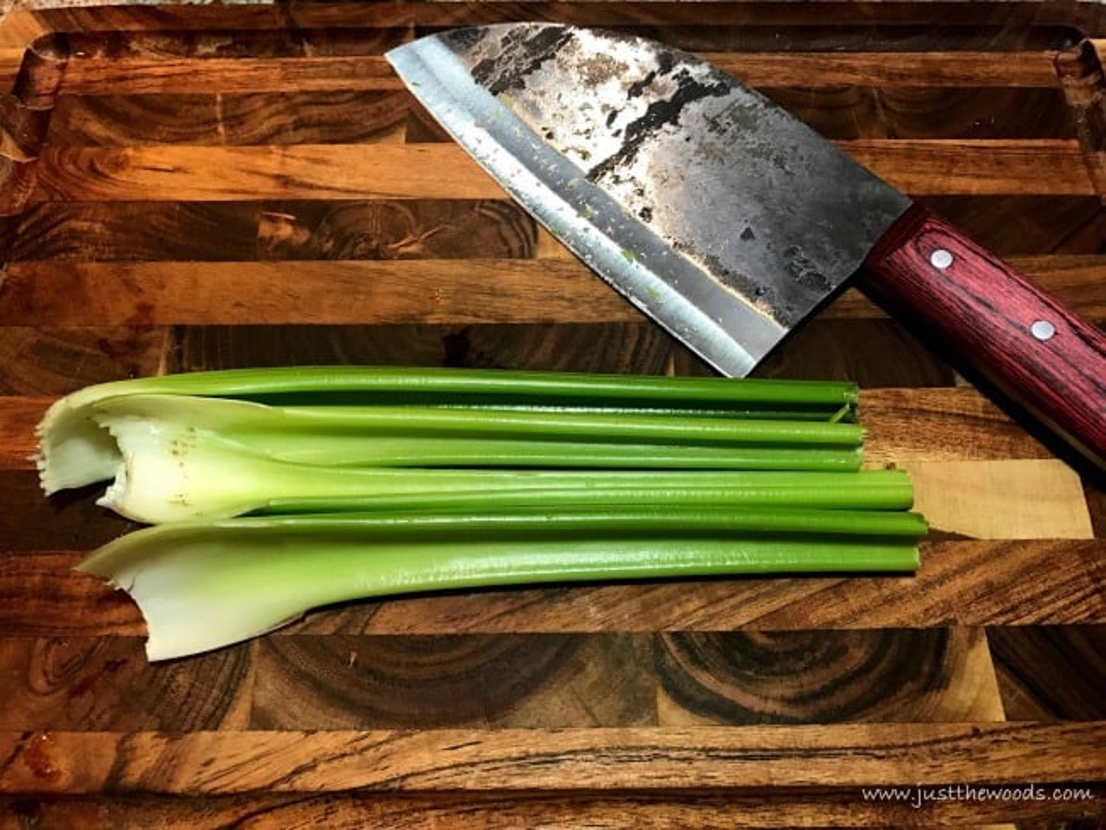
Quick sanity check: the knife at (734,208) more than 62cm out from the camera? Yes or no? no
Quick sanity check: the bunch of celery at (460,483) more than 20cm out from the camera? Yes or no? yes
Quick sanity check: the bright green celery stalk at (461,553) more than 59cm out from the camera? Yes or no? no
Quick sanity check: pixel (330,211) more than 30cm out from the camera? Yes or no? yes
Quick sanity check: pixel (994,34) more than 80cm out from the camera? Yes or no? no
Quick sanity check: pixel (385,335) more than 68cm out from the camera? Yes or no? no
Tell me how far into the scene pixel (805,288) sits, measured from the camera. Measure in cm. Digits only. 47.5
